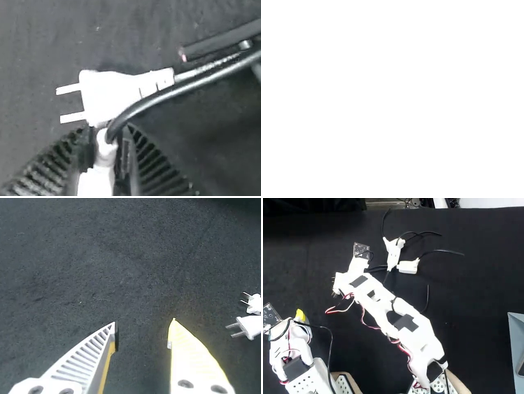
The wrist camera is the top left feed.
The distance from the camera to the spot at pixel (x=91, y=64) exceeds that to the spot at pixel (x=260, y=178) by 3 cm.
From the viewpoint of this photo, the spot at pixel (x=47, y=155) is 11 cm away.
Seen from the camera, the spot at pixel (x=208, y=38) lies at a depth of 11 cm.
